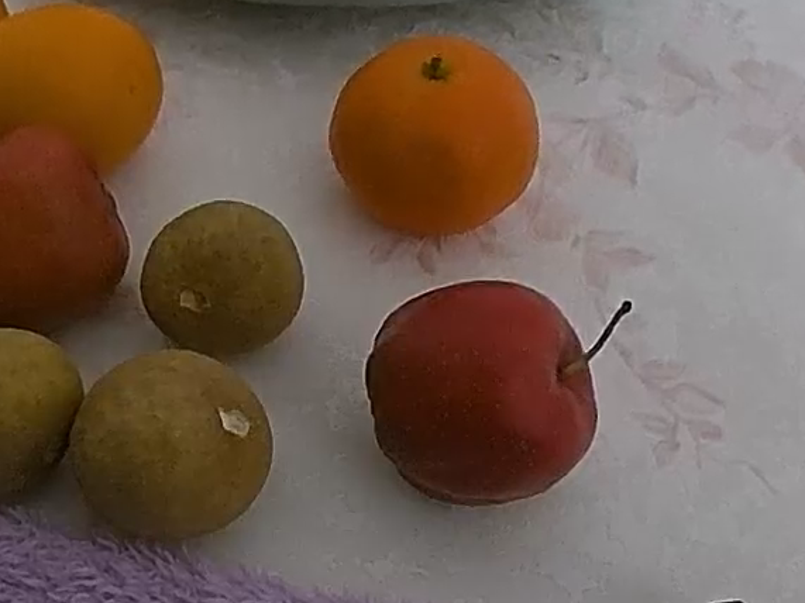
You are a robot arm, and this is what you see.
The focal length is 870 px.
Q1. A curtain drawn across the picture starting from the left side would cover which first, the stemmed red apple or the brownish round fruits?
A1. the brownish round fruits

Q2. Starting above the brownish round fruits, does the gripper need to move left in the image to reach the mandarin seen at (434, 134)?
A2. no

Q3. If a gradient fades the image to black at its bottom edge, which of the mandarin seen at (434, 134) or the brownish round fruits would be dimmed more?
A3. the brownish round fruits

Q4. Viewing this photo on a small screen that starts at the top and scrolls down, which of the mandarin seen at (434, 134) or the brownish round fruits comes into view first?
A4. the mandarin

